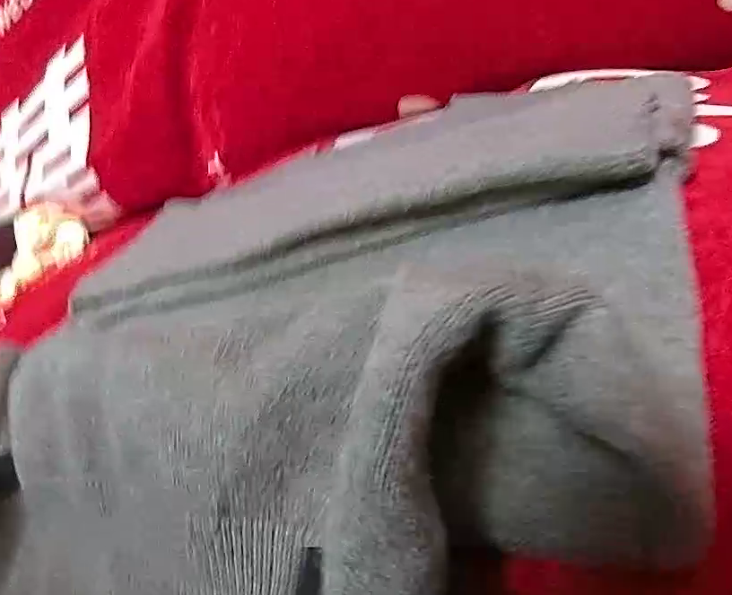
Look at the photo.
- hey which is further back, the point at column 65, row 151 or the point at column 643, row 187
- the point at column 65, row 151
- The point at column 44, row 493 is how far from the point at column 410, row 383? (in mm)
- about 179 mm
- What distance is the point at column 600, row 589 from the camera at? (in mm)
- about 93 mm
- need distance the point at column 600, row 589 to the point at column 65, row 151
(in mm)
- about 797 mm
